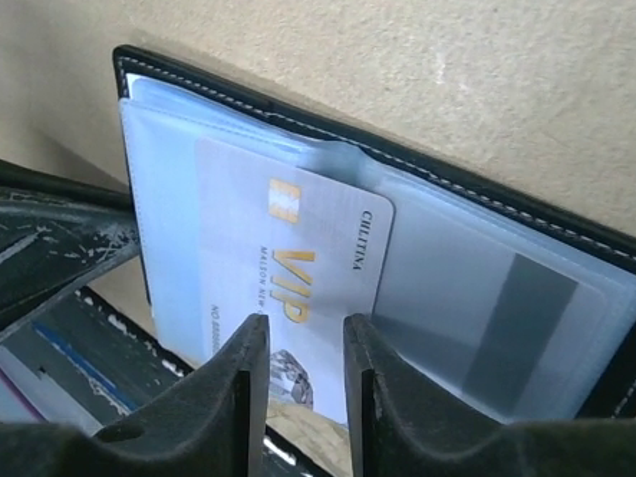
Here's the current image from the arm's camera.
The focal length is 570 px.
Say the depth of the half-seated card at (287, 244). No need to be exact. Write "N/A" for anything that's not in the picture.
15 cm
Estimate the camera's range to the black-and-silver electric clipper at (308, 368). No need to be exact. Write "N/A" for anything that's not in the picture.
N/A
